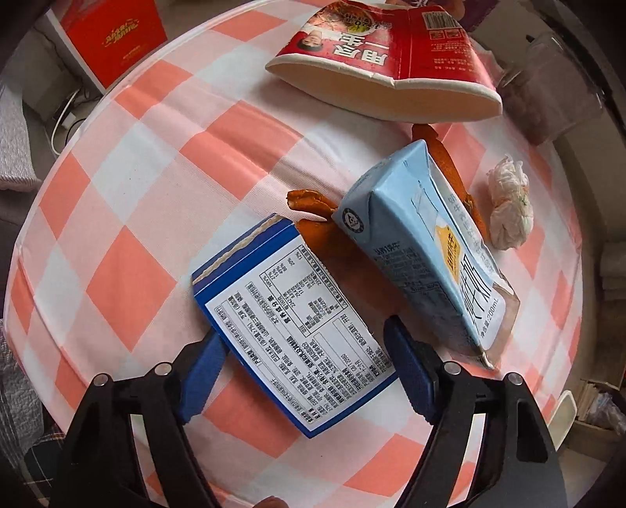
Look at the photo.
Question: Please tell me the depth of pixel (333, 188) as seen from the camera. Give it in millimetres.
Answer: It's about 131 millimetres away.

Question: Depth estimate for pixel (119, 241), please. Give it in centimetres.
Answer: Estimated at 11.6 centimetres.

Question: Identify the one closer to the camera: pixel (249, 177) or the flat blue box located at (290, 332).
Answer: The closer one is the flat blue box located at (290, 332).

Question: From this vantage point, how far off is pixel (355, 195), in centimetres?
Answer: It's 8.5 centimetres away.

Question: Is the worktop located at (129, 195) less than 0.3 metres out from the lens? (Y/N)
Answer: Y.

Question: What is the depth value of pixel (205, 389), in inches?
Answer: Roughly 3.1 inches.

